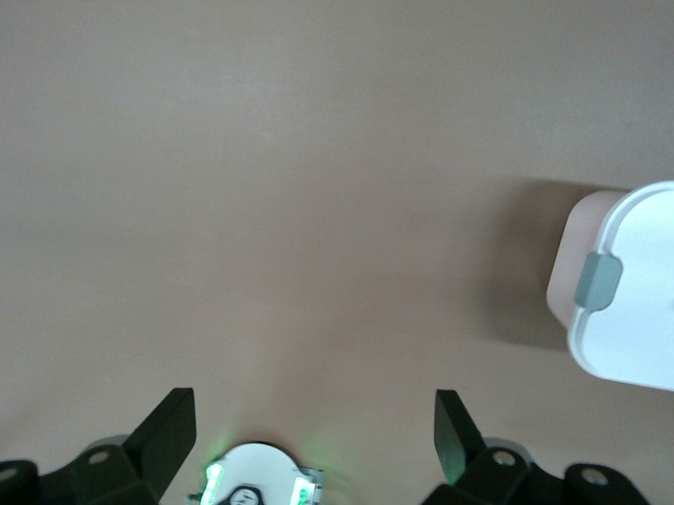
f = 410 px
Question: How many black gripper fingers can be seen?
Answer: There are two black gripper fingers.

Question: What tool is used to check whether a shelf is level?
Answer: A spirit level

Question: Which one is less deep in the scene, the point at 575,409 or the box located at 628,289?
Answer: box located at 628,289

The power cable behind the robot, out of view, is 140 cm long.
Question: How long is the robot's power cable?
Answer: 140 cm

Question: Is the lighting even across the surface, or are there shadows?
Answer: The lighting is soft but uneven, with a dark shadow on the surface to the right.

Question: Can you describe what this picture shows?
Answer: A robot gripper with two black fingers and a white part with glowing green lights is over a plain pale surface, with a white lidded container with a grey clip partly in view at the right.

